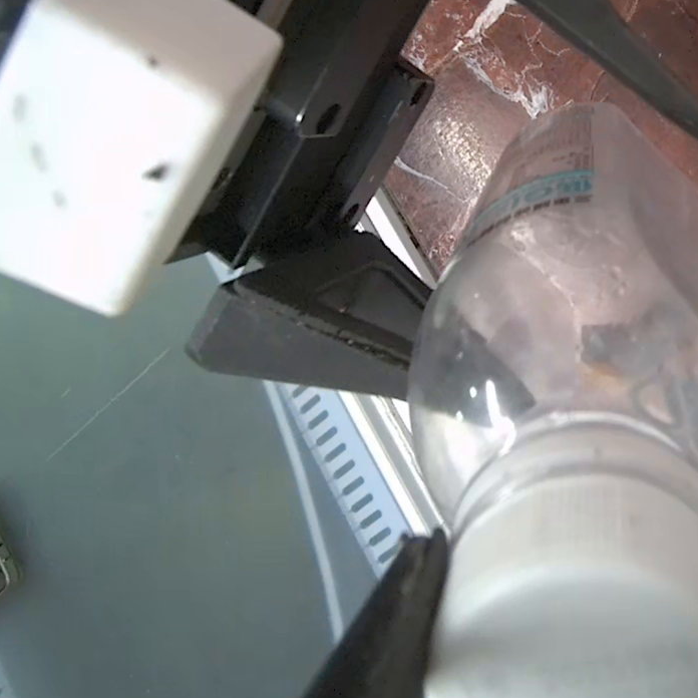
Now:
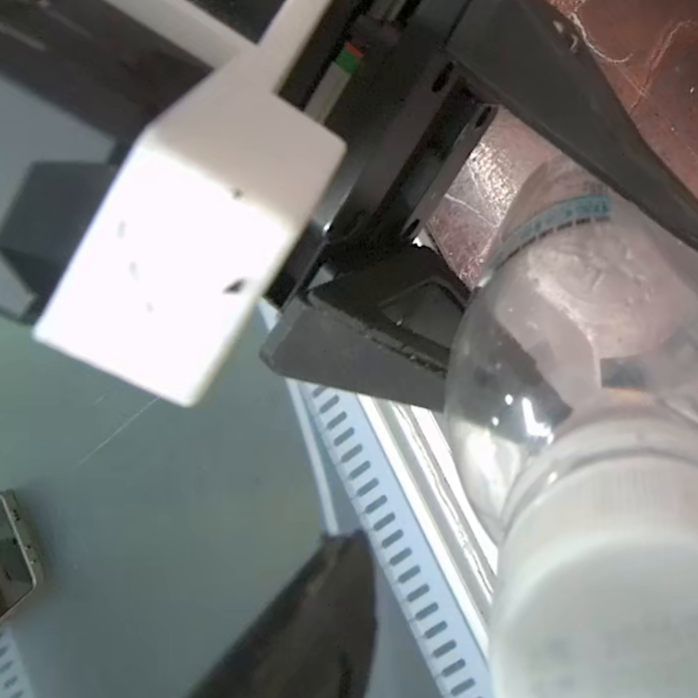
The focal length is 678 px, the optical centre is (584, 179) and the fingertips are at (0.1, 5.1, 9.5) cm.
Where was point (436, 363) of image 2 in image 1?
[382, 348]
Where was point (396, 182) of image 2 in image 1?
[340, 151]
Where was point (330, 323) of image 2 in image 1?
[258, 311]
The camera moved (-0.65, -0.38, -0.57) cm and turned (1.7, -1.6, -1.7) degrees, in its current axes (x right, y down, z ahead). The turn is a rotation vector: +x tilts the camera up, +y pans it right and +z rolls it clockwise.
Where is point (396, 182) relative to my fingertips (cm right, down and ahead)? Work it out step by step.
In image 1: (340, 151)
Lens distortion: small
With the camera's turn undone = (340, 151) rotated by (-1.7, 1.6, 1.7) degrees = (362, 164)
Parallax in x = 362 − 396 = -34 px
Pixels from centre = 362 − 584 = -222 px
Depth = (focal length × move right − pixels from centre × move ahead) ÷ parallax = (678 × (-0.65) − (-222) × (-0.57)) ÷ (-34) = (-440.7 − 126.54) ÷ (-34) = -567.24 ÷ (-34) = 16.7 cm
Right of the camera = (x − centre x) × depth ÷ focal length = (396 − 584) × 16.7 ÷ 678 = -4.6 cm
Down from the camera = (y − centre y) × depth ÷ focal length = (182 − 179) × 16.7 ÷ 678 = 0.1 cm
From the fingertips = (right, down, depth) − fingertips = (-4.6, 0.1, 16.7) − (0.1, 5.1, 9.5) = (-4.7, -5.0, 7.2) cm
Between the fingers? no
